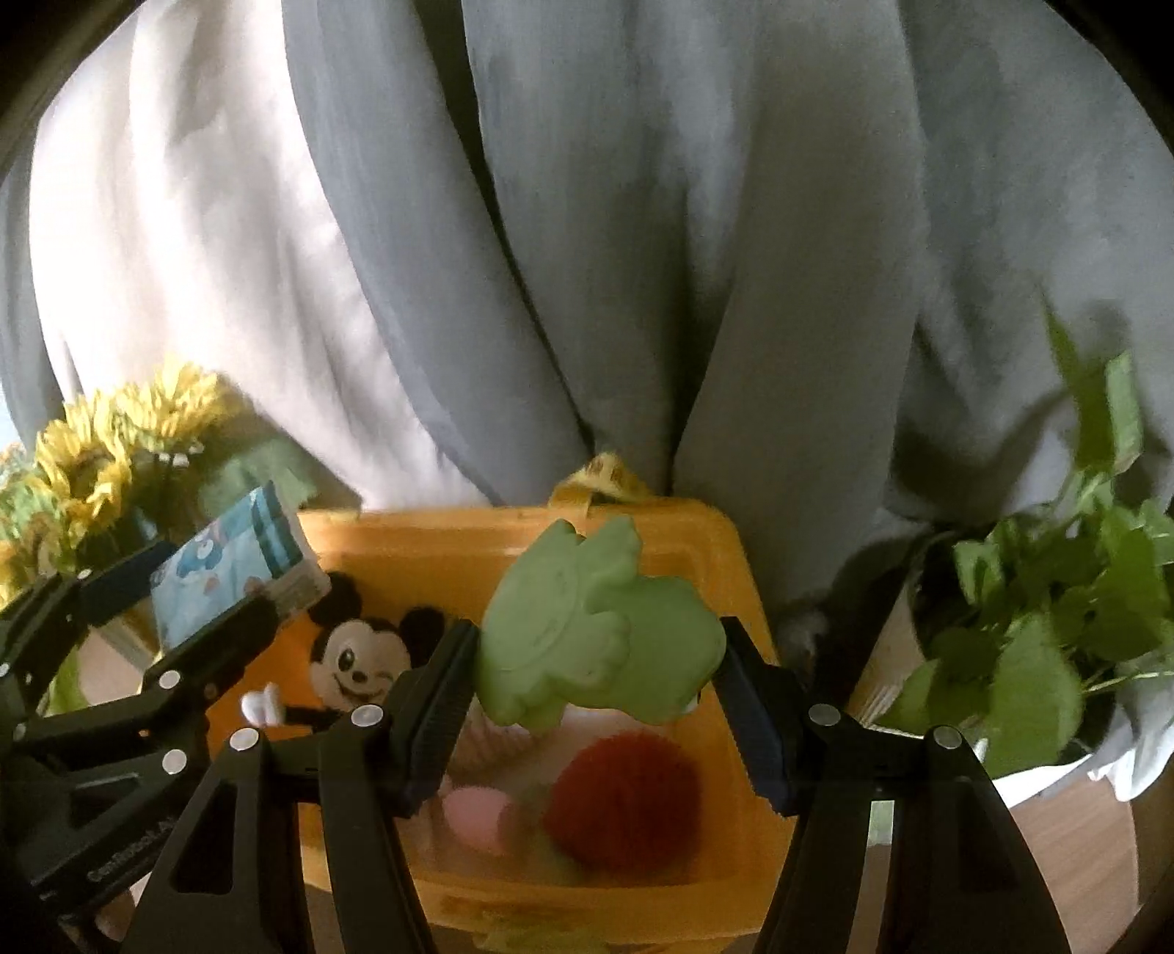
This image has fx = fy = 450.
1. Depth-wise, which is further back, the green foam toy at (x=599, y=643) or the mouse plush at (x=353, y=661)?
The mouse plush
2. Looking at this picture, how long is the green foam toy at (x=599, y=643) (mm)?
Approx. 57 mm
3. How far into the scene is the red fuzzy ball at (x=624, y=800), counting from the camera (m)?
Approx. 0.176 m
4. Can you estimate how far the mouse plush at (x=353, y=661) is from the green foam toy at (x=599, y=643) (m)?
Approx. 0.178 m
